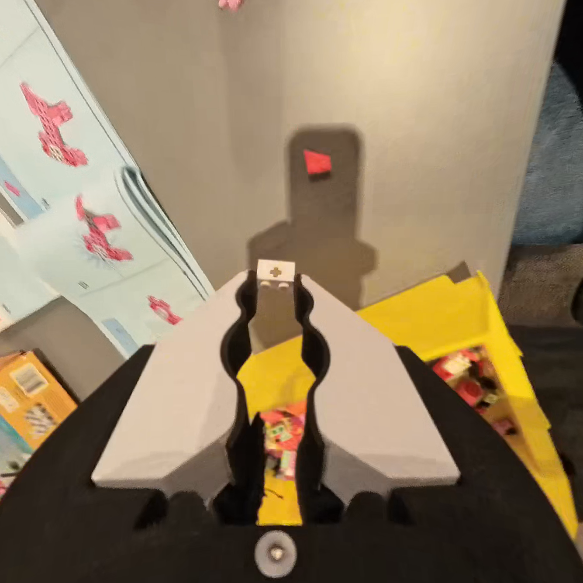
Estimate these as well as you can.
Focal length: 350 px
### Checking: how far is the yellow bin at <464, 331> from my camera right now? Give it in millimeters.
192 millimetres

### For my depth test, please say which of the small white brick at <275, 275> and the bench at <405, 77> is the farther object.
the bench

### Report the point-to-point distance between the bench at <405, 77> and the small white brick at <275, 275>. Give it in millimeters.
161 millimetres

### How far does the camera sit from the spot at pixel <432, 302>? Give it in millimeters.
242 millimetres

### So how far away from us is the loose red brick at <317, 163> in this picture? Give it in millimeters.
250 millimetres

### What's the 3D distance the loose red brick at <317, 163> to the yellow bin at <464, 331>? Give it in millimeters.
145 millimetres

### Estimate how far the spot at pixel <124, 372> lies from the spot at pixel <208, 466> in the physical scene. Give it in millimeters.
35 millimetres

